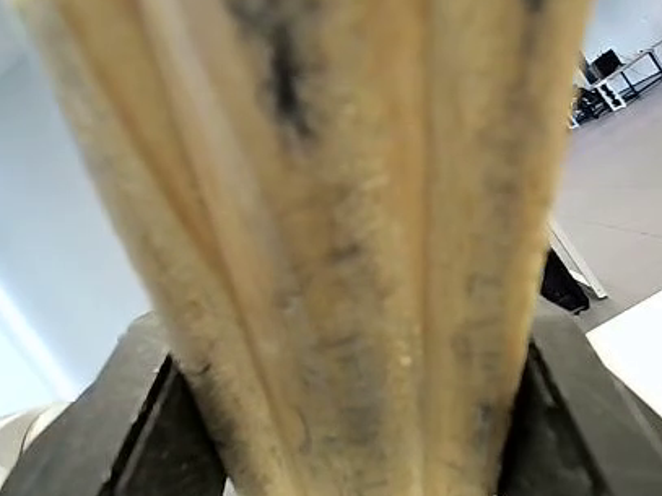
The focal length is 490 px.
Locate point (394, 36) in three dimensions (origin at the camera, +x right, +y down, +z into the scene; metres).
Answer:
(0.008, -0.028, 0.065)

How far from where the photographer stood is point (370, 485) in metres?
0.070

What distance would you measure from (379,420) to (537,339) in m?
0.023

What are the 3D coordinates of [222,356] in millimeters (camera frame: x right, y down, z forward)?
(-14, 14, 63)

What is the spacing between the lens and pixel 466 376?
0.203 ft

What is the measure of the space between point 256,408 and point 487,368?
3.1cm

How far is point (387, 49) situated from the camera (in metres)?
0.066

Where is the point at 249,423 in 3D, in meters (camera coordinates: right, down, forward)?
(-0.011, 0.024, 0.068)

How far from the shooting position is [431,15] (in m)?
0.066

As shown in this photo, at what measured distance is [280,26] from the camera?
0.066 metres

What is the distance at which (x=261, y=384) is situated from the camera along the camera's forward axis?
0.210 ft

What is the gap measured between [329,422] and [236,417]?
0.043ft

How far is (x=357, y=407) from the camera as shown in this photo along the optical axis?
62 millimetres

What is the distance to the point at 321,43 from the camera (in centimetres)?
6.5

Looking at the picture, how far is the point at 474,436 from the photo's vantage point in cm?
6.7
